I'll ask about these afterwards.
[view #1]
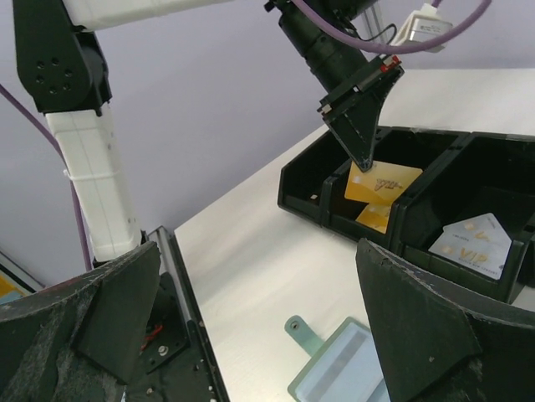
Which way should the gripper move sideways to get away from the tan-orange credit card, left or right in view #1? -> left
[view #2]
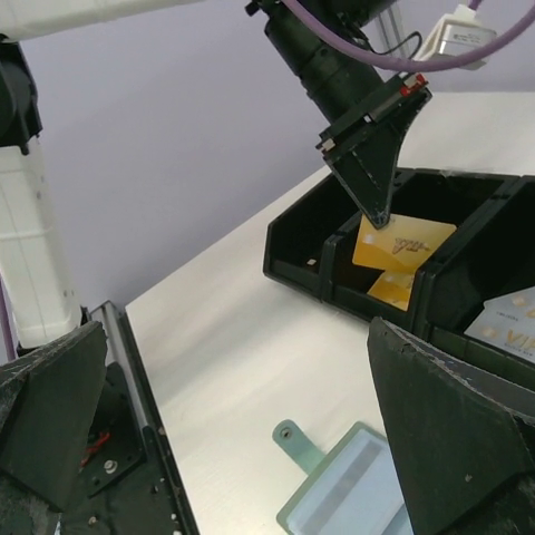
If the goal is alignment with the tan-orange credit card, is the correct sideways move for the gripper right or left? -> right
